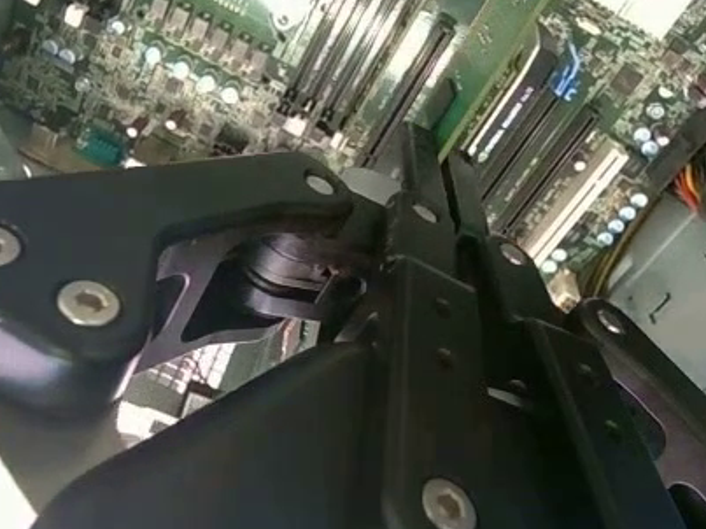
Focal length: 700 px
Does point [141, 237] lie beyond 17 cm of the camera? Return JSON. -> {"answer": false}
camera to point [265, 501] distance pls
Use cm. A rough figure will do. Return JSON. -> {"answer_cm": 7}
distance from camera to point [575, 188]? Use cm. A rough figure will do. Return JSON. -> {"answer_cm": 34}
